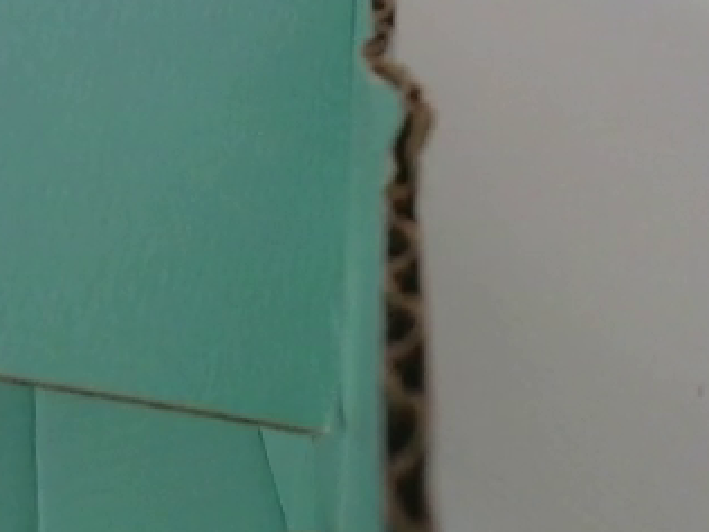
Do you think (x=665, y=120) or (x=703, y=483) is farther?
(x=665, y=120)

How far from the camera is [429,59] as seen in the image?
0.235m

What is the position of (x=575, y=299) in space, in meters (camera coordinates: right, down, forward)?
(0.051, 0.008, 0.202)

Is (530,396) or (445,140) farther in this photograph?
(445,140)

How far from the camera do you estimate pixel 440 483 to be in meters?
0.189

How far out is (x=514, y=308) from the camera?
8.00 inches

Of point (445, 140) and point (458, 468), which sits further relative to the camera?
point (445, 140)

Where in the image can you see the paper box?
[61, 77]

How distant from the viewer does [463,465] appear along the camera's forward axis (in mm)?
190

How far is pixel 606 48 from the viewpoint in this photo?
230mm

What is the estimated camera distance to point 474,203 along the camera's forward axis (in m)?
0.216

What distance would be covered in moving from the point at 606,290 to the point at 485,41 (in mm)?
77

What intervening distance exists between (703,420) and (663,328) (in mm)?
22

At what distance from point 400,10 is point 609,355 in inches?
4.40

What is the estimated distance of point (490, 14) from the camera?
240 mm

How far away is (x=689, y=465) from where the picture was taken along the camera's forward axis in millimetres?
184

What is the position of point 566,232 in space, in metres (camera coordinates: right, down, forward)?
(0.050, -0.008, 0.210)
